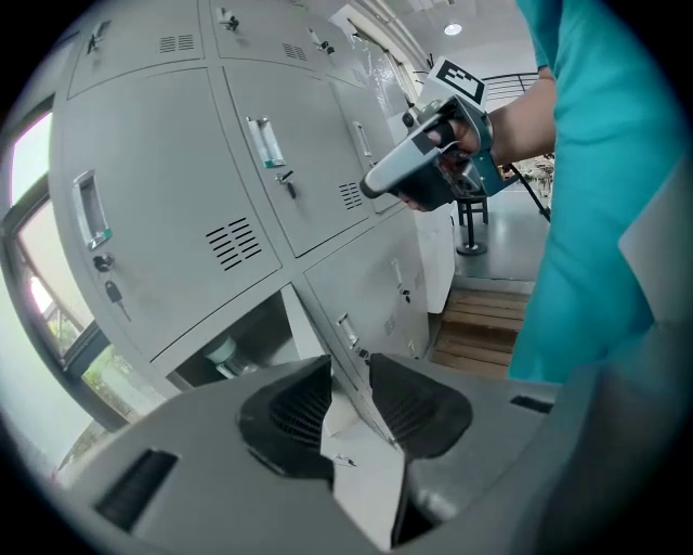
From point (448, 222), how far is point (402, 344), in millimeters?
about 719 millimeters
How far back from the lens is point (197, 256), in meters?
about 0.18 meters
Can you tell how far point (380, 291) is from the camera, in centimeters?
about 51 centimeters
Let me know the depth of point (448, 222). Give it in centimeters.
about 84 centimeters
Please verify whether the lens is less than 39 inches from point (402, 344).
yes
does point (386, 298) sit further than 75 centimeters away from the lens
no
